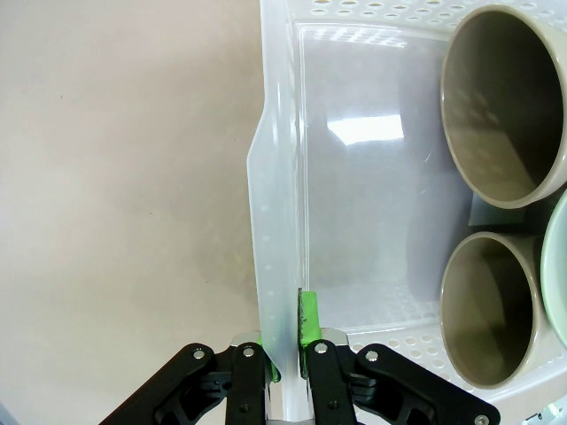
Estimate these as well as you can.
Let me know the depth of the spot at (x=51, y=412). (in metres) 0.244 m
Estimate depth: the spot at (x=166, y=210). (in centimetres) 16.8 cm
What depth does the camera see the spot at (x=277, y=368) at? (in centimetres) 10.3 cm
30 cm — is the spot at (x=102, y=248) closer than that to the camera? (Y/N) Y
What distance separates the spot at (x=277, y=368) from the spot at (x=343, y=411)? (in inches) 1.4 in
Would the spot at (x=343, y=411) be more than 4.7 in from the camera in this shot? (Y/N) N
